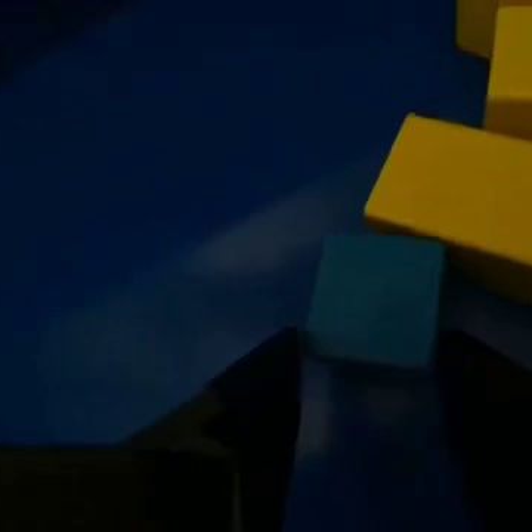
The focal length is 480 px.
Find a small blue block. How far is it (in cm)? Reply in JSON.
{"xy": [376, 300], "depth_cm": 10.5}
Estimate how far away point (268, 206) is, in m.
0.147
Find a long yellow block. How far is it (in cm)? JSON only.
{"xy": [513, 215], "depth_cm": 9.7}
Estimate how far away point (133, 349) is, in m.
0.140
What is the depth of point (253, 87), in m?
0.164
